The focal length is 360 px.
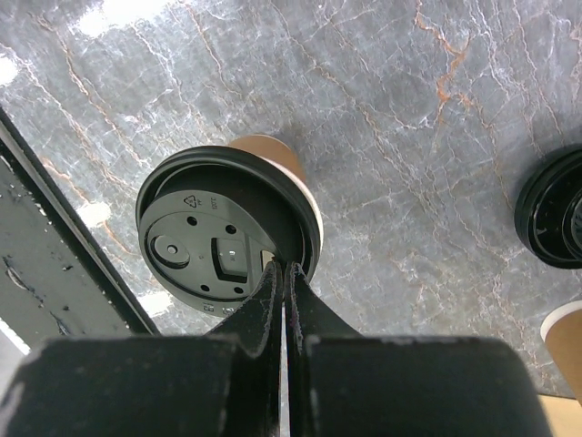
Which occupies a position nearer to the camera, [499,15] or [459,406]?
[459,406]

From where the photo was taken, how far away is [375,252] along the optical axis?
30.0 cm

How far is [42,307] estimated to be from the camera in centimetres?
33.9

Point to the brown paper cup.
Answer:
(272, 151)

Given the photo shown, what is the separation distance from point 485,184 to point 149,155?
0.254 meters

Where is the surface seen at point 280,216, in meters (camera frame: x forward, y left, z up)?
(0.146, 0.004, 0.001)

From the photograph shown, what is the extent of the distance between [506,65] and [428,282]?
178mm

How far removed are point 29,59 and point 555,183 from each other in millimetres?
363

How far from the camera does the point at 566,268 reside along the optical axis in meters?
0.256

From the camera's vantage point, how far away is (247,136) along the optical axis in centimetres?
25.0

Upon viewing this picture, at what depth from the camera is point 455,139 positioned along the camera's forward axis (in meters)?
0.253

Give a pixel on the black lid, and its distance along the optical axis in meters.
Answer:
(211, 244), 0.152 meters

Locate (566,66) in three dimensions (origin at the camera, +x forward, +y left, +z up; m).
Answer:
(0.227, -0.179, 0.099)

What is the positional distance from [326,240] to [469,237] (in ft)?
0.383

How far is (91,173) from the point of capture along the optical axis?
10.86 inches

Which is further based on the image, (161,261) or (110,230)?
(110,230)

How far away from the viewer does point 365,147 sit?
0.846 ft

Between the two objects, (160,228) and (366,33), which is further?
(366,33)

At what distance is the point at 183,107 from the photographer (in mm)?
250
